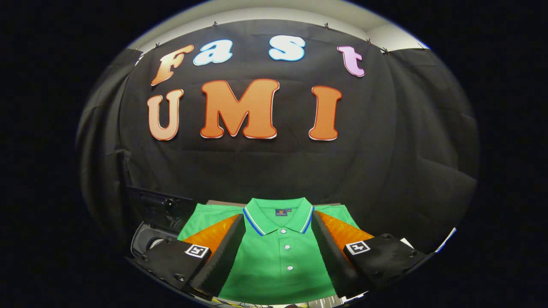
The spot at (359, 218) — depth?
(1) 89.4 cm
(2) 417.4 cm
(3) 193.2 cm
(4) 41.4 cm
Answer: (1) 89.4 cm
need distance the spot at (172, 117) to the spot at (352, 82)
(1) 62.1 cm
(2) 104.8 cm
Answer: (2) 104.8 cm
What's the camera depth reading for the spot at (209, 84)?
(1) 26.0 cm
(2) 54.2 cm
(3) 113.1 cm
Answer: (2) 54.2 cm
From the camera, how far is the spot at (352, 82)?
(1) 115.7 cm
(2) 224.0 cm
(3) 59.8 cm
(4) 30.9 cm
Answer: (3) 59.8 cm
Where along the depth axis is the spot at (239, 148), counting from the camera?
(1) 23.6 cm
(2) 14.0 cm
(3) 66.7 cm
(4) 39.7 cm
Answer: (3) 66.7 cm
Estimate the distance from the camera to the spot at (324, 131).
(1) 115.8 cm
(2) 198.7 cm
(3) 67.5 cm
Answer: (3) 67.5 cm
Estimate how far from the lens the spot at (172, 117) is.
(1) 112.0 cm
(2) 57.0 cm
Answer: (2) 57.0 cm
